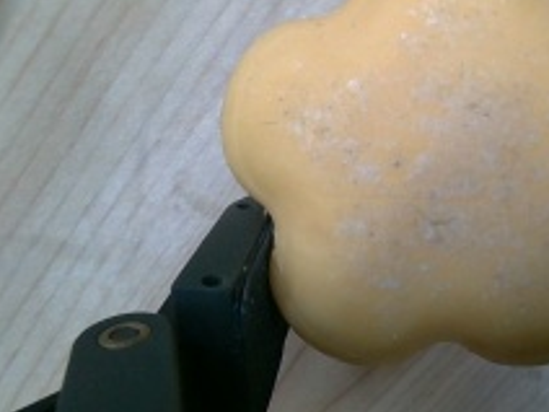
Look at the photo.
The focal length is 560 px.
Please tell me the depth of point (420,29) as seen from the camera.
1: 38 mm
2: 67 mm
2: 67 mm

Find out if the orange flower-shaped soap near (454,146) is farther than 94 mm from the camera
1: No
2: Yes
1: No

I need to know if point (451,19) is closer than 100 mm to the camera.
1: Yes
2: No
1: Yes

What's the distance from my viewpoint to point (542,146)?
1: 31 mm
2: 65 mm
2: 65 mm

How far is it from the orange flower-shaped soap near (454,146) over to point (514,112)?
8 mm

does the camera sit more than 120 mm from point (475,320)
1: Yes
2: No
2: No

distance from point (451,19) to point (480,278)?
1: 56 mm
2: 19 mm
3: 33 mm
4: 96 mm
3: 33 mm

